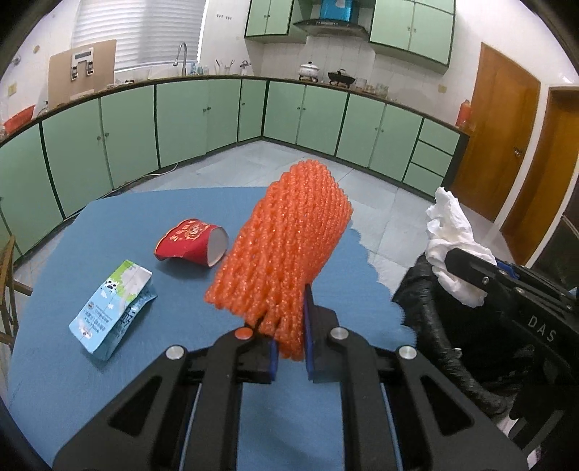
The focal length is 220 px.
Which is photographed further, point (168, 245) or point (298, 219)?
point (168, 245)

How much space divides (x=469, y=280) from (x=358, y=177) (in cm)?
199.3

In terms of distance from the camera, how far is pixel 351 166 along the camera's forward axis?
6.935 ft

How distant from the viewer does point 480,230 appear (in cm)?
164.6

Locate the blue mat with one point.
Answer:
[180, 210]

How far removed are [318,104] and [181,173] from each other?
57.07 inches

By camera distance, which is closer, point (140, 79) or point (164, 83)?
point (140, 79)

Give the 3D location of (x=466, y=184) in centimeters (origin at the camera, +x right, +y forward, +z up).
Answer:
(202.8, 193.9, 60.7)

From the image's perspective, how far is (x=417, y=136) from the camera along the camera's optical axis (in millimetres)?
1615

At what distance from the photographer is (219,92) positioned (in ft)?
5.216

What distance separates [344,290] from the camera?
10.50 inches

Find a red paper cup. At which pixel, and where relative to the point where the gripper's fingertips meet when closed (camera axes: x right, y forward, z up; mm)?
(191, 242), offset (-116, 110, 28)

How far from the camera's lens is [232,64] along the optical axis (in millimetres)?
1996

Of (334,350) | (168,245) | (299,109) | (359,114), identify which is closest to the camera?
(334,350)

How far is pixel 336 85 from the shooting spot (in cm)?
194.2

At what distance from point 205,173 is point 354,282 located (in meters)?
1.620

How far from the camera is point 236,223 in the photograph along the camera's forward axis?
343 millimetres

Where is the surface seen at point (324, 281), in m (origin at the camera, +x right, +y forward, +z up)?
(0.041, 0.274, -0.055)

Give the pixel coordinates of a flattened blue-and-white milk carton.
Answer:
[112, 308]

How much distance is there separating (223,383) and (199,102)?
1.980 m

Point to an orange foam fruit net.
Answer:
(285, 246)
